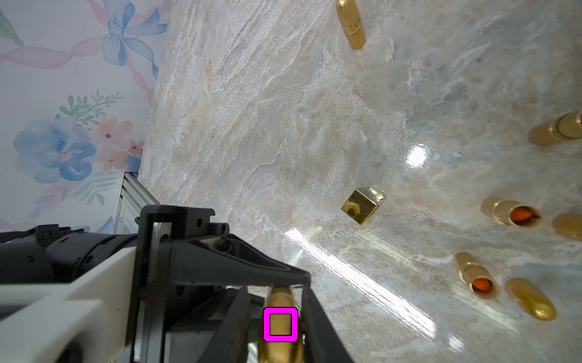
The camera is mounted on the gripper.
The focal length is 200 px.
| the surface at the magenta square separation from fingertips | 0.9 in |
